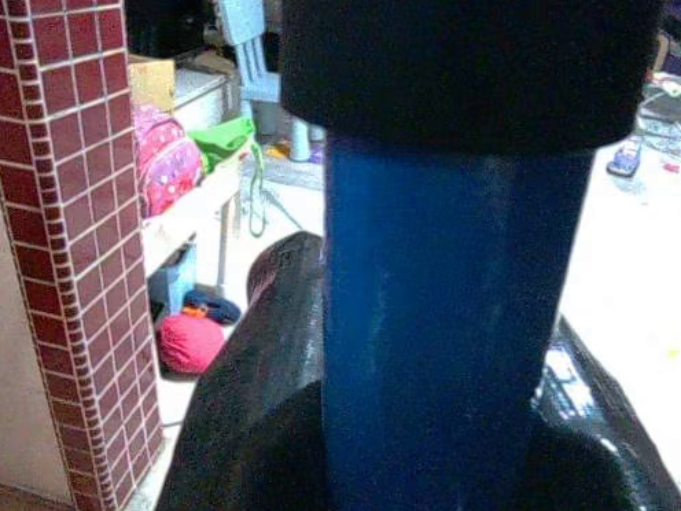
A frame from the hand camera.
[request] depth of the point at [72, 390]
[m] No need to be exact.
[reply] 0.78 m
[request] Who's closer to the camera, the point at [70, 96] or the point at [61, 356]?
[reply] the point at [70, 96]
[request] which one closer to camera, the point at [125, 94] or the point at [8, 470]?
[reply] the point at [125, 94]
